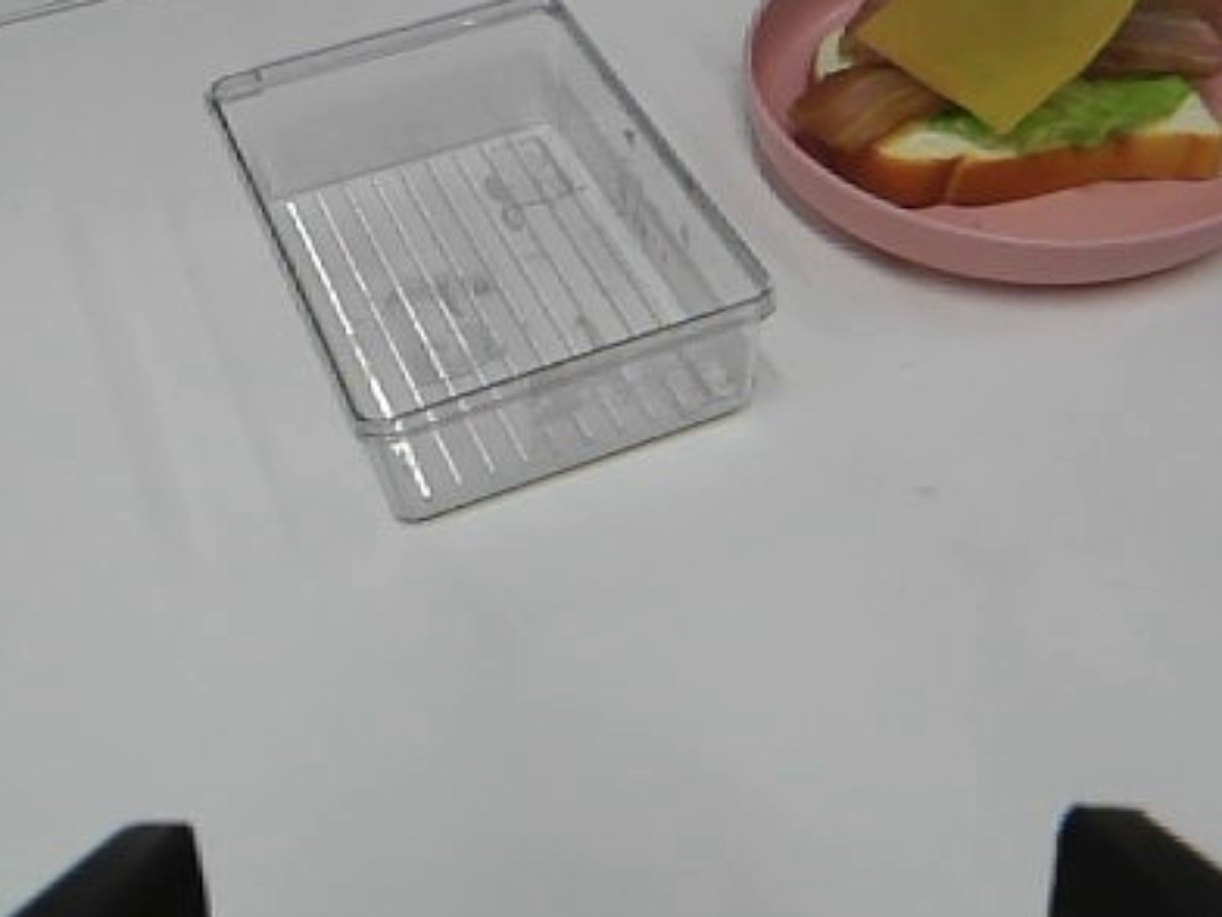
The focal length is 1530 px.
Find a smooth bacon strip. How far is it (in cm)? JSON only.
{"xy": [865, 101], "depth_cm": 55.2}
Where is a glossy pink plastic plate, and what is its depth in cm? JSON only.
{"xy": [1086, 235], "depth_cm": 53.8}
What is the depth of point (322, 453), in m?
0.492
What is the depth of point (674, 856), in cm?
39.4
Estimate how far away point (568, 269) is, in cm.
54.5
